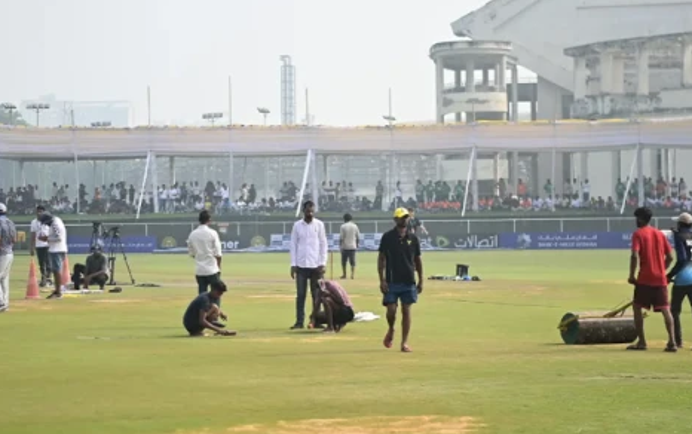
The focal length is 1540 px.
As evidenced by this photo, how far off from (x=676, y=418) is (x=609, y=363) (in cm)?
509

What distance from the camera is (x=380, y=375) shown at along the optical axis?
18146 mm

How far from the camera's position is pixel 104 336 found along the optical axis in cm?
2368

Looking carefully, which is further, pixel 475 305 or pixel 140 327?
pixel 475 305

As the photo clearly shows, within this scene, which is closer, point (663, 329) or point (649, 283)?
point (649, 283)

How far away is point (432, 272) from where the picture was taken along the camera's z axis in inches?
1902

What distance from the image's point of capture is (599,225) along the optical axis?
6970cm

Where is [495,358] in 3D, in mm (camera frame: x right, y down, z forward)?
(1967, 1870, 20296)

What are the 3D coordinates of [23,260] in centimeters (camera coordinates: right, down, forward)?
(-1211, 164, 5751)

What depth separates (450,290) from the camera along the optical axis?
36.7 metres

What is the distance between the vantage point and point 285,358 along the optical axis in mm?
20159

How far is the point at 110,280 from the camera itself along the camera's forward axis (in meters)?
37.0

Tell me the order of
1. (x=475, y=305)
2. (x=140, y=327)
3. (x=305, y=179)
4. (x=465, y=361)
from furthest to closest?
1. (x=305, y=179)
2. (x=475, y=305)
3. (x=140, y=327)
4. (x=465, y=361)

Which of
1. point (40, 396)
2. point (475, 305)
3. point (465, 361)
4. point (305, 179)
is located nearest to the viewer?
point (40, 396)

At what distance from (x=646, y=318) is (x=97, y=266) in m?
13.7

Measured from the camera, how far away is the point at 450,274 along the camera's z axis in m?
47.7

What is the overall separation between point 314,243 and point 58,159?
187ft

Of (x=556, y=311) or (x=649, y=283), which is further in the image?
(x=556, y=311)

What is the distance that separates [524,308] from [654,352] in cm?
959

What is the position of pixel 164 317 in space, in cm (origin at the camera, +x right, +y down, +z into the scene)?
(-333, 183, 2807)

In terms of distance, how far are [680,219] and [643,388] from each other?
4.92 meters

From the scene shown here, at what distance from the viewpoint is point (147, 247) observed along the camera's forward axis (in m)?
67.1

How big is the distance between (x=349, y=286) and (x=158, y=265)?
53.4ft
